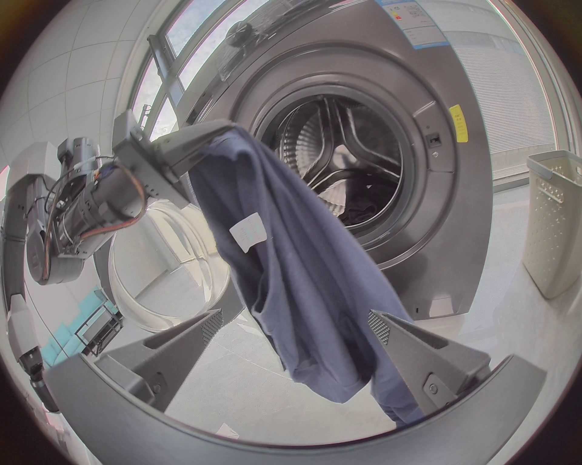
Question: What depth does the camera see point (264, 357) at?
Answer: 47.4cm

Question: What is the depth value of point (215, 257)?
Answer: 31.5cm

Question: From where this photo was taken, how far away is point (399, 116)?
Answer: 16.7cm

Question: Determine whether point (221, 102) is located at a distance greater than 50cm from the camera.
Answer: no

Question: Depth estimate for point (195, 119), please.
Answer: 30.0cm

